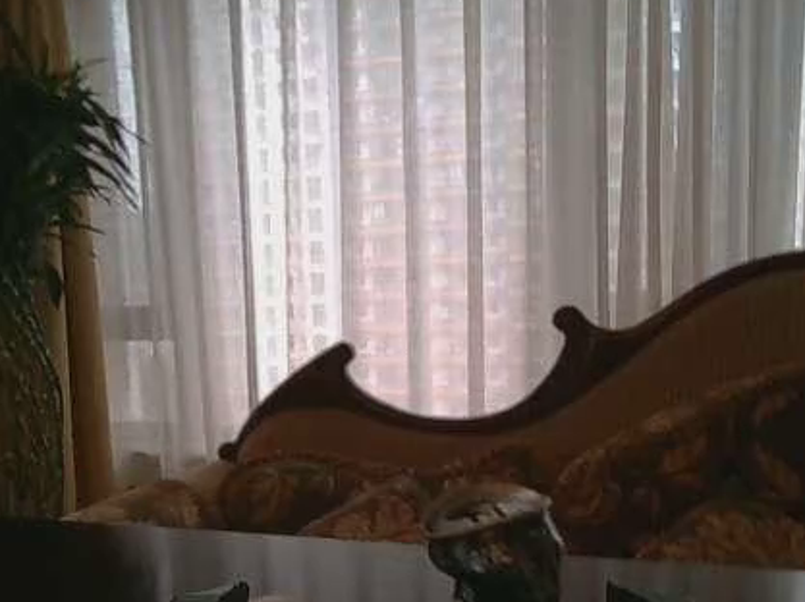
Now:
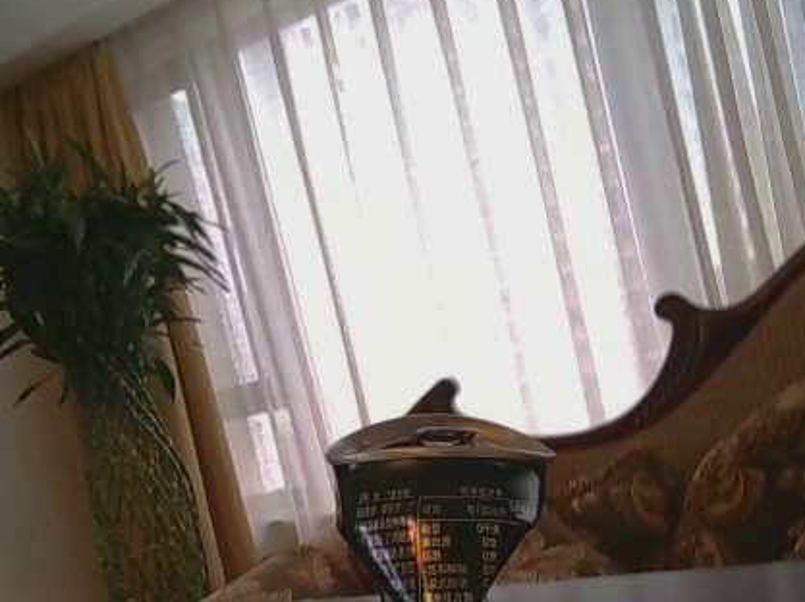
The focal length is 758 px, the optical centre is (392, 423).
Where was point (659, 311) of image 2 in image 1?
[556, 321]
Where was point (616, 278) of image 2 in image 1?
[520, 279]
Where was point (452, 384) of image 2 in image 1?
[348, 352]
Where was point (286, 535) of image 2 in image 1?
[149, 466]
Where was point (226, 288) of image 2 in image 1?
[134, 204]
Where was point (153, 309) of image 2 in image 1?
[53, 209]
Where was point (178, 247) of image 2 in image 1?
[92, 151]
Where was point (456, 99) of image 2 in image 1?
[404, 69]
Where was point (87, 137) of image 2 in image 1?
[6, 6]
